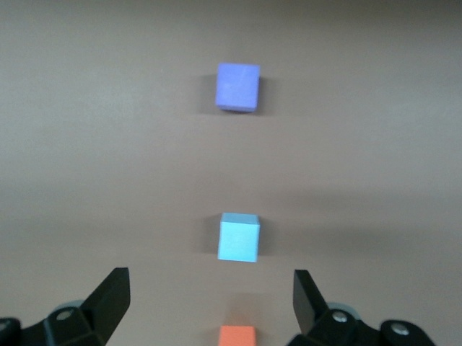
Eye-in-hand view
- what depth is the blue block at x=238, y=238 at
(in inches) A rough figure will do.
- 17 inches.
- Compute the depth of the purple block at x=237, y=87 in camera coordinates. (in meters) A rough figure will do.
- 0.41 meters.
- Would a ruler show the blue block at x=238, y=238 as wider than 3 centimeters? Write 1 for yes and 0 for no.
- 1
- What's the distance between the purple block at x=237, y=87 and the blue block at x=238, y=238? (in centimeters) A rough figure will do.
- 23 centimeters.
